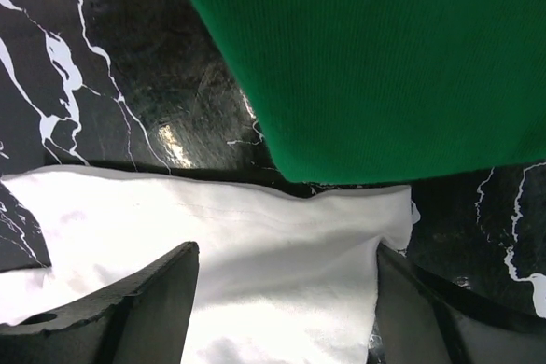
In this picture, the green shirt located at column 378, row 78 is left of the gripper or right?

Looks like right.

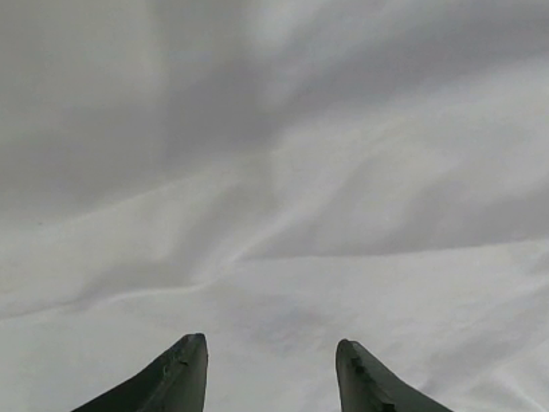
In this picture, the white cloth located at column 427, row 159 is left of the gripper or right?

Looks like right.

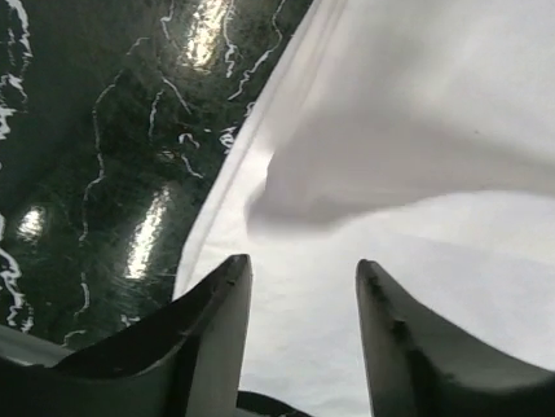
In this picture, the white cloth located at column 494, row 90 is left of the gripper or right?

Looks like right.

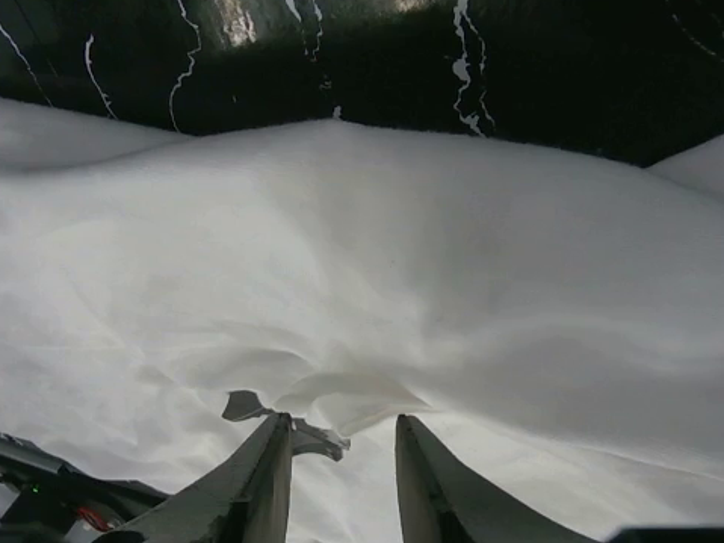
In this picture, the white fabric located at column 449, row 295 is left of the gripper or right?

Looks like right.

